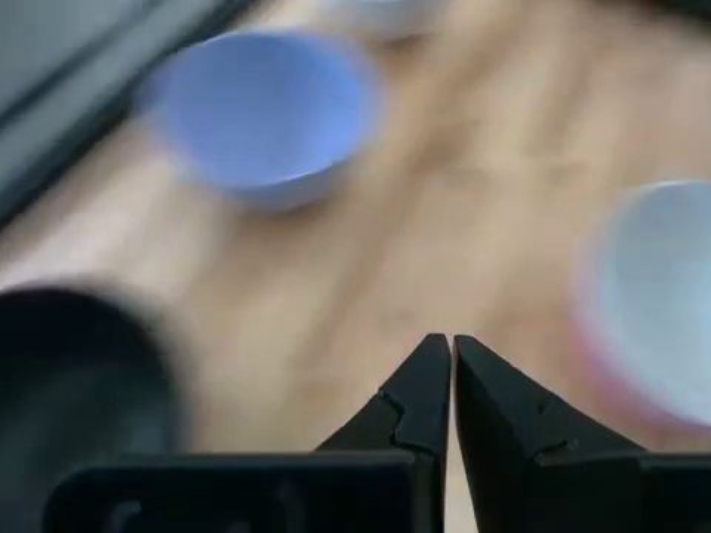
The depth of the spot at pixel (477, 438) is 0.078 metres.
The z-distance from the camera to the spot at pixel (507, 492) is 0.064 metres.
Looking through the camera, the spot at pixel (265, 212) is about 0.382 metres away.
The camera is separated from the spot at pixel (489, 475) by 0.072 metres.
As the crow flies, the spot at pixel (94, 215) to the spot at pixel (174, 182) is 0.061 metres.
The depth of the spot at pixel (470, 286) is 0.349 metres.
The camera depth at the spot at pixel (94, 215) is 0.380 metres.
